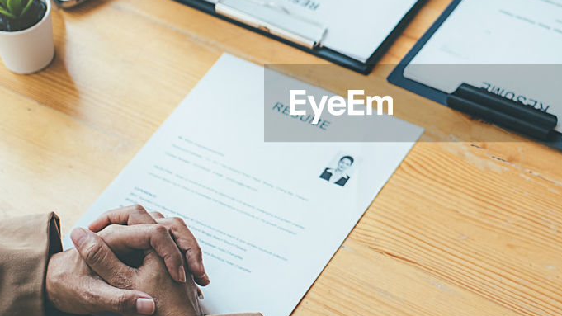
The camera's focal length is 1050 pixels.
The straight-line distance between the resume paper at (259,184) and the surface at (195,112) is 4in.
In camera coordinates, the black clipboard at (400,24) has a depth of 43in.
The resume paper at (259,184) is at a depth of 38in.
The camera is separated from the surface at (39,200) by 38in.
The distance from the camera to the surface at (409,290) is 36in.
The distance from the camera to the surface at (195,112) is 40in.
